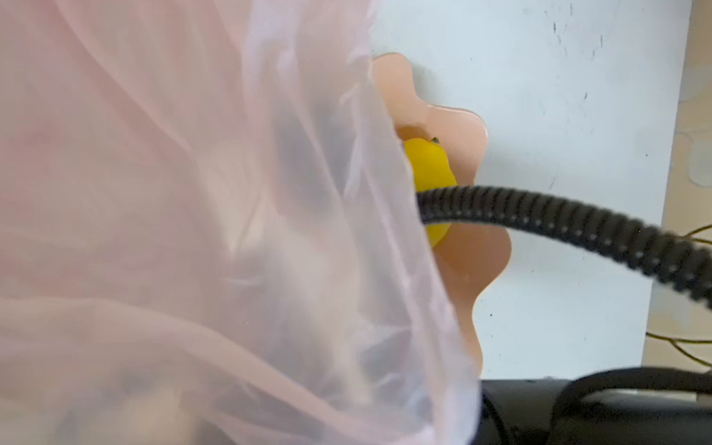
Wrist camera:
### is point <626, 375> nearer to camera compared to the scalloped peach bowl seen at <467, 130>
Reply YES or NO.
YES.

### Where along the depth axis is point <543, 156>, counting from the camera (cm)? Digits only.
57.4

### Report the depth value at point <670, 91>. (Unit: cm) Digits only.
77.7

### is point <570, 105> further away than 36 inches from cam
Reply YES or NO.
NO.

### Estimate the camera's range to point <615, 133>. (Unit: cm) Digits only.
67.7

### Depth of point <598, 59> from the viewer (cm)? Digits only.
63.7

